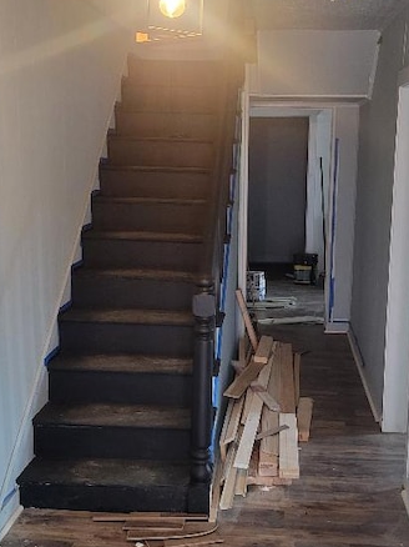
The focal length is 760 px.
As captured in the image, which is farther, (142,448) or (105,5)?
(105,5)

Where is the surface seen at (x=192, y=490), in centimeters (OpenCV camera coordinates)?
(-5, 98, 341)

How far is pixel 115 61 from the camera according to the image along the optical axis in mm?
5349

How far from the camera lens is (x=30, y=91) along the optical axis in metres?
3.60

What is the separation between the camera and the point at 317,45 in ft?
17.3

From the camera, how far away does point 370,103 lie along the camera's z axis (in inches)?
224

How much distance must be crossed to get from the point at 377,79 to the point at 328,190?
3.33 m

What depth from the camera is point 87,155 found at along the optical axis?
4726 millimetres

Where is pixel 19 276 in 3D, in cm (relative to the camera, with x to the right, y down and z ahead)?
(-85, 2, 353)

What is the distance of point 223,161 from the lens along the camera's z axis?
13.4ft

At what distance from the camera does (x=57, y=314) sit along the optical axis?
13.5 feet

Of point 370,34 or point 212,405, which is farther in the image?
point 370,34

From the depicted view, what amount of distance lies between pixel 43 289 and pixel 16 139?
81cm

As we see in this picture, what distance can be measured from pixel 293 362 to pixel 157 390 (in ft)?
6.56

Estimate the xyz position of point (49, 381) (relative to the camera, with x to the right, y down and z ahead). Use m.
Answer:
(-0.80, 0.56, 3.96)

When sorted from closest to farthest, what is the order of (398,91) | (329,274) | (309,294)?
(398,91)
(329,274)
(309,294)

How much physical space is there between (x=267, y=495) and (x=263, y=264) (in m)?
7.44

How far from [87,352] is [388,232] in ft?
6.24

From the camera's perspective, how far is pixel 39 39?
3.70 m

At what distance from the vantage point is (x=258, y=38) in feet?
17.1

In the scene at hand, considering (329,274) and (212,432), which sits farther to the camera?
(329,274)

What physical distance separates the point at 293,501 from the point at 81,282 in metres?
1.69

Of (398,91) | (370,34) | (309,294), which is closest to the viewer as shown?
(398,91)
